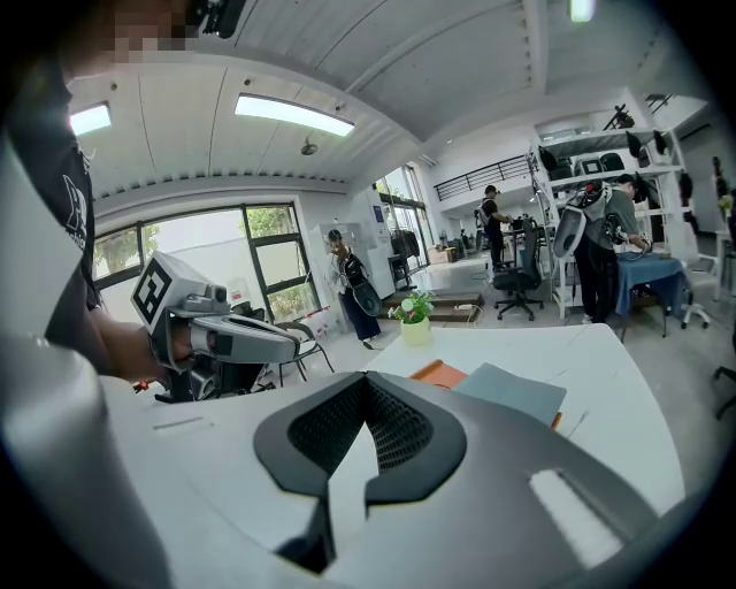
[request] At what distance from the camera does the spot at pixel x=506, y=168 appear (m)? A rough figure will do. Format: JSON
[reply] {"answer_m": 4.3}
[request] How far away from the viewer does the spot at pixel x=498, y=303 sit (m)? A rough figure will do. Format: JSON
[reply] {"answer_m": 2.0}
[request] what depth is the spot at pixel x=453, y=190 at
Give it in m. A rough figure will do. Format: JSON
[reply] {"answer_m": 5.5}
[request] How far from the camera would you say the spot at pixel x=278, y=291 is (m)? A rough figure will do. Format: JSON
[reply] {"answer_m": 2.8}
